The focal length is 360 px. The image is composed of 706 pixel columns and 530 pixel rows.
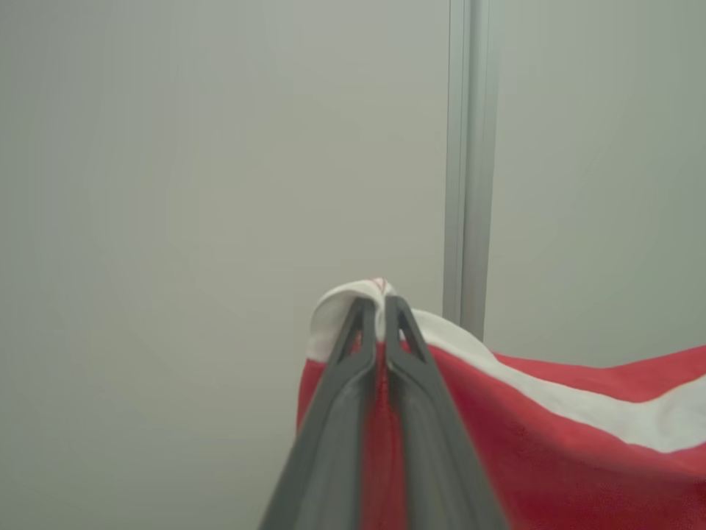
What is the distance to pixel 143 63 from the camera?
1.123 feet

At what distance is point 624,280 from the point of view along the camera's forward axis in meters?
0.497

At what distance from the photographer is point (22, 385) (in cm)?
34.5

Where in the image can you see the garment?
(578, 441)

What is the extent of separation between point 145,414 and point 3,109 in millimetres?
301

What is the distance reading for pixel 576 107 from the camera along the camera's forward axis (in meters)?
0.443

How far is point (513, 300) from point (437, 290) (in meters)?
0.113

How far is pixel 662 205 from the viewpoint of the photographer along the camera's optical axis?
0.484 m

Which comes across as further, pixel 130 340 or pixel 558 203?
pixel 558 203

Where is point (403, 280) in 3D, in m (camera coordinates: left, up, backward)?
(-0.064, -0.019, -0.452)

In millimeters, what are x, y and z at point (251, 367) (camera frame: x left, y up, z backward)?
(113, -115, -409)

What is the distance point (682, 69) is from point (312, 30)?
0.501 m

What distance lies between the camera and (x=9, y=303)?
0.334 meters

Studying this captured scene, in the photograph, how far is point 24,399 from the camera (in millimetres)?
347

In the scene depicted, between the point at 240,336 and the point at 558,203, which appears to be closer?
the point at 240,336

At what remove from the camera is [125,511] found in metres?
0.388

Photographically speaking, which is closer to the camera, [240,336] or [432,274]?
[240,336]

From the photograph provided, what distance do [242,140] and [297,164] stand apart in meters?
0.057
